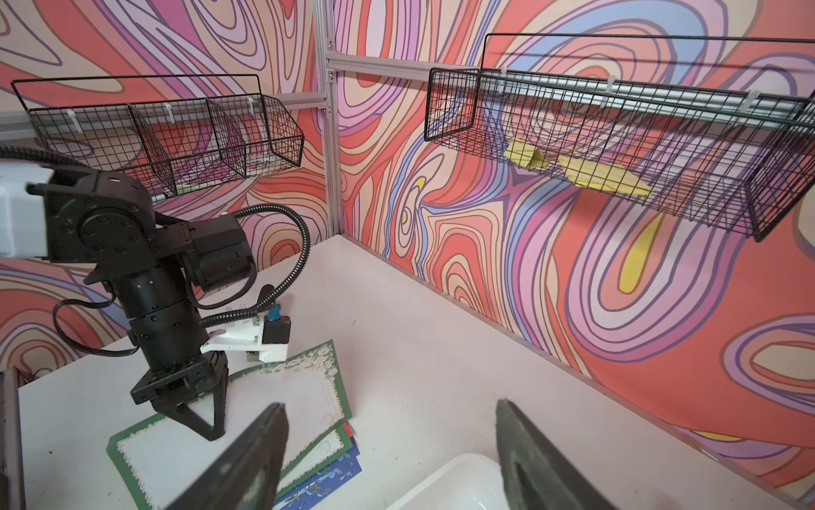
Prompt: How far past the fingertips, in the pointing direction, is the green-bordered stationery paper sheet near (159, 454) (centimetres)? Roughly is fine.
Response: Approximately 12 centimeters

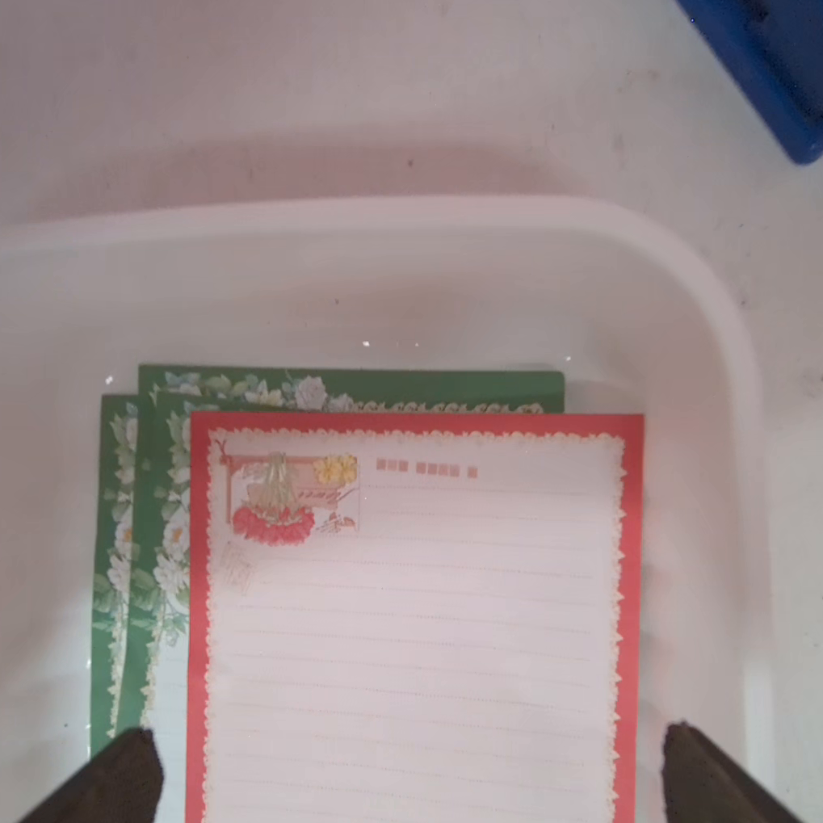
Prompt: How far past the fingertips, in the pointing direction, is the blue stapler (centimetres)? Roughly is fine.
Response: Approximately 16 centimeters

